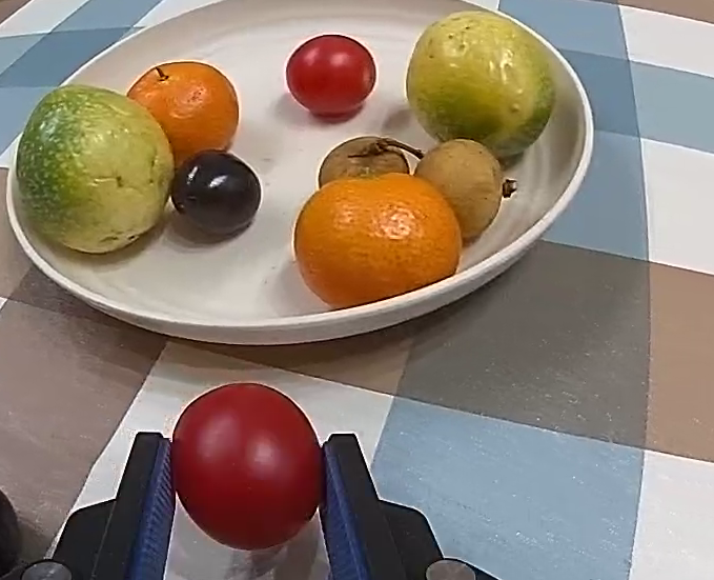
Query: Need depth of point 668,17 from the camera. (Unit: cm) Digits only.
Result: 29.1
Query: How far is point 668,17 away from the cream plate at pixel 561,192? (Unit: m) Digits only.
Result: 0.199
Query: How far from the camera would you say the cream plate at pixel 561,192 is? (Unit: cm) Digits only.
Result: 17.3
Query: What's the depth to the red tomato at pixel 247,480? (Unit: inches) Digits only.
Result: 4.1
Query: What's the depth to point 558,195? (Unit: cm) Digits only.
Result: 17.0
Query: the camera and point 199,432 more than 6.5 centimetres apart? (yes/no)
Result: yes
